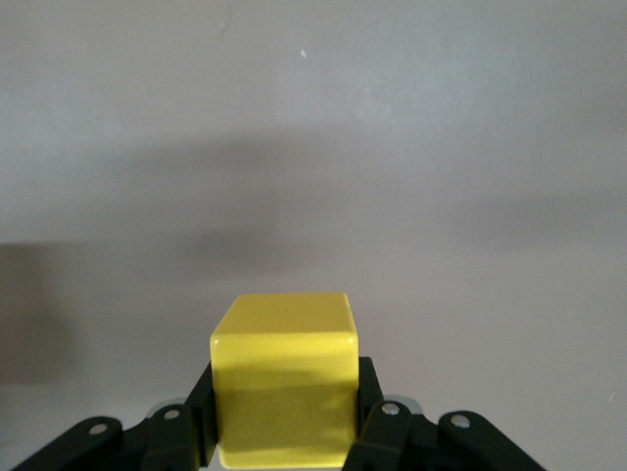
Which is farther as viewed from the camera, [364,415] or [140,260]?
[140,260]

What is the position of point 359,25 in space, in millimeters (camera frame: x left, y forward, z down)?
(-38, 329, -185)

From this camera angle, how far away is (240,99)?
0.350 meters

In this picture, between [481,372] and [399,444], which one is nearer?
[399,444]

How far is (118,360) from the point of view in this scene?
1.427ft

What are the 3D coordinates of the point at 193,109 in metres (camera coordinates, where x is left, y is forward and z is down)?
(0.115, 0.354, -0.119)

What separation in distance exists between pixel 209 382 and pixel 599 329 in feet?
1.443

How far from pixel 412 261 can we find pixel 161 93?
293 mm

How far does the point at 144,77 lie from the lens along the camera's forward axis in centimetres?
34.6

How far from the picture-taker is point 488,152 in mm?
357

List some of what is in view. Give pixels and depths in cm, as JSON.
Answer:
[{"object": "block", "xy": [284, 378], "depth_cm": 12.4}]

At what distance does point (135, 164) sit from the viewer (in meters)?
0.370

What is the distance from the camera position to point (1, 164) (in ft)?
1.223

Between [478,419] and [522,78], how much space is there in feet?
1.091

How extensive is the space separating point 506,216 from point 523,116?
0.311 feet

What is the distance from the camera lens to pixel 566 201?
368 millimetres

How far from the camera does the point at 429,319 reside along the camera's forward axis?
0.408 m

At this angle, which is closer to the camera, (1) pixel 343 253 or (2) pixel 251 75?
(2) pixel 251 75
